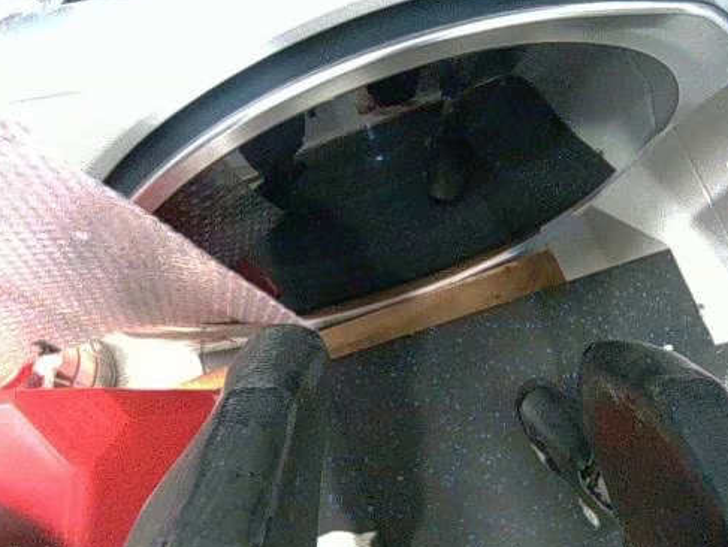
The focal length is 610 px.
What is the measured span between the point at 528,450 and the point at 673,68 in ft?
1.601

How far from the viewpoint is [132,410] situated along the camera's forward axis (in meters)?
0.315

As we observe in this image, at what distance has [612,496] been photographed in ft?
0.304

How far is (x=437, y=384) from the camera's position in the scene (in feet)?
2.386

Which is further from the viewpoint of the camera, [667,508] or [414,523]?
[414,523]

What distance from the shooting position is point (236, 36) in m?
0.241

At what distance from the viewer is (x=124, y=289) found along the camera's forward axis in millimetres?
369

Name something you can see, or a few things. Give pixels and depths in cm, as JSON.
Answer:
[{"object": "dark speckled floor", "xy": [467, 440], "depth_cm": 70.7}]

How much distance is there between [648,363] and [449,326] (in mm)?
673

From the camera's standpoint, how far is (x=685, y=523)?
0.214 feet

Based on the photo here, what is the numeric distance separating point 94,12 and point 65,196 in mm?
96

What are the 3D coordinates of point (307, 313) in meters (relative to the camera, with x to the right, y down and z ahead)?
(-0.059, 0.042, 0.639)

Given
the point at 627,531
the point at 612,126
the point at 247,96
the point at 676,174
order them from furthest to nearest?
the point at 676,174 > the point at 612,126 > the point at 247,96 > the point at 627,531

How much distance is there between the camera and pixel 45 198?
0.276 m

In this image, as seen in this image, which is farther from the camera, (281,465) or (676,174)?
(676,174)

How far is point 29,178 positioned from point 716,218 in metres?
0.654

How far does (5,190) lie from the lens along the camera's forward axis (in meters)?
0.269

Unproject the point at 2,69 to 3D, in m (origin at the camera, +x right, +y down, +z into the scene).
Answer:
(-0.125, -0.070, 0.217)
